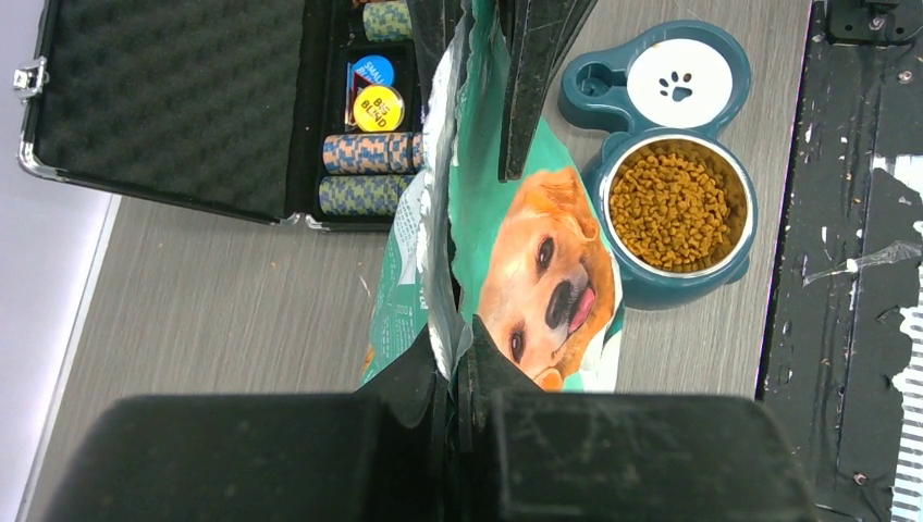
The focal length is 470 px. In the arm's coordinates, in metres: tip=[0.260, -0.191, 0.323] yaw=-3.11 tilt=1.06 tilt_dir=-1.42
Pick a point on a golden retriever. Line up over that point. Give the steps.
Golden retriever: at (546, 307)
Spot straight below the gripper: (526, 336)
Gap right in the image: about 0.028 m
Gap up in the image: about 0.008 m
Image right, in the arm's axes = (cos(yaw), sin(yaw)) = (cos(-3.11), sin(-3.11)) = (-1.000, -0.032)
Image up, in the arm's axes = (-sin(yaw), cos(yaw)) = (0.032, -1.000)
Move = gap right * image right + gap up * image up = 0.028 * (-1.000, -0.032) + 0.008 * (0.032, -1.000) = (-0.028, -0.009) m
New position = tip + move = (0.260, -0.191) + (-0.028, -0.009) = (0.232, -0.200) m
Length of the move = sqrt((-0.028)^2 + (-0.009)^2) = 0.029 m
Lined up to begin with (within 0.02 m)? 0.029 >= 0.02, so no
